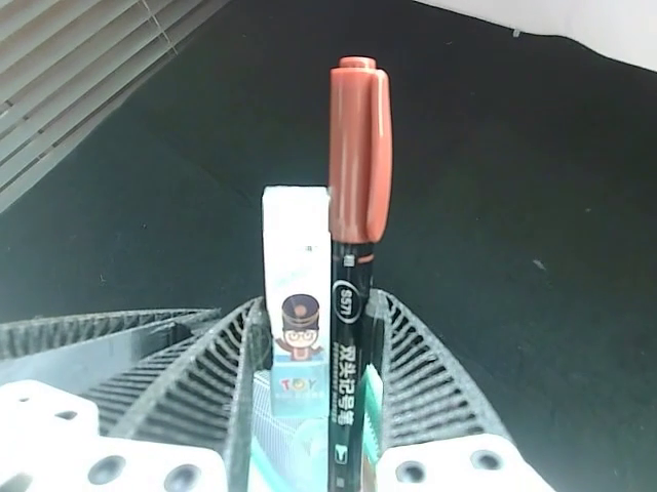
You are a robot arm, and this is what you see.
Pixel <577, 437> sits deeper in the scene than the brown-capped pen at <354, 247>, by 7.0 in.
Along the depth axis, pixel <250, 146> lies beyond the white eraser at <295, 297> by 15.2 in.
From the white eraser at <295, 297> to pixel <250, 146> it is 16.2 in.
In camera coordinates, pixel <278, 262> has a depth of 4.9 in.
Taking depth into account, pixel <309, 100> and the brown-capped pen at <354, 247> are 17.0 in apart.
